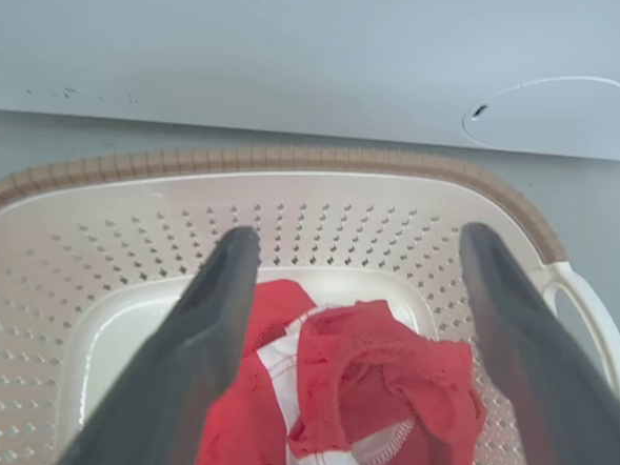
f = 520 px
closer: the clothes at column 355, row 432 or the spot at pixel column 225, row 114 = the clothes at column 355, row 432
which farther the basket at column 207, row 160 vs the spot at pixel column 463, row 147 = the spot at pixel column 463, row 147
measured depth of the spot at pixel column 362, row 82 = 313mm
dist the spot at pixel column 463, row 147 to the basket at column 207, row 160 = 243mm
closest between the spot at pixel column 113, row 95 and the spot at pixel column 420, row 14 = the spot at pixel column 420, row 14
